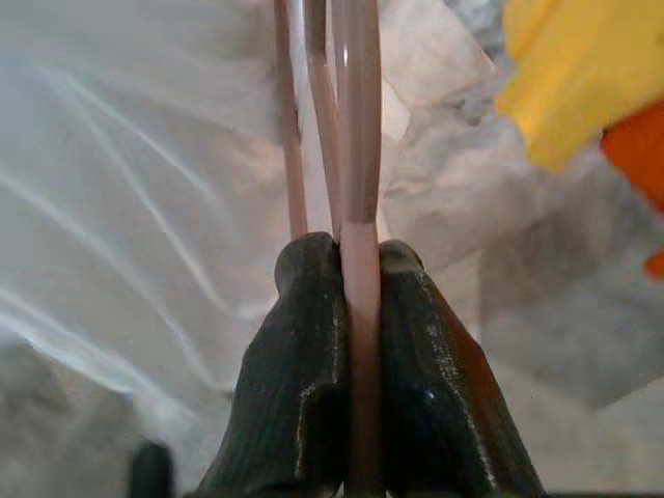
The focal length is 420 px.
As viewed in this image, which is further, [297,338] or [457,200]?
[457,200]

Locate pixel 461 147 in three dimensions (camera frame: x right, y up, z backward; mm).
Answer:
(246, 186, -809)

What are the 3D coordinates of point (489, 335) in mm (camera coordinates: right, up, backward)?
(263, -154, -712)

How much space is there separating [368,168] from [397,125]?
2.634ft

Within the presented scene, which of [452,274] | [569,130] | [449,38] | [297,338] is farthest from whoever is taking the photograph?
[449,38]

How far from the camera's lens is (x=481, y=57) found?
34.29 inches

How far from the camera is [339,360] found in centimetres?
6.1

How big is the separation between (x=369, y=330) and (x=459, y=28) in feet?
3.256

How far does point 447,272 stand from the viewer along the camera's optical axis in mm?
743

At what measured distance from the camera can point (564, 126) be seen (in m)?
0.605

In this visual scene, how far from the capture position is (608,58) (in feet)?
1.635

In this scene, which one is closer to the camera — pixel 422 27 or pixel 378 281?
pixel 378 281

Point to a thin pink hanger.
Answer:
[357,156]

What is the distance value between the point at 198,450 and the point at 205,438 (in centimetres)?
2.1

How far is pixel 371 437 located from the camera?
6.3 centimetres

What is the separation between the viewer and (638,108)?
527 mm

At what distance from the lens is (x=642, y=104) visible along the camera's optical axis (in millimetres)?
518

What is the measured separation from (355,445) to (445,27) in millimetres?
1005
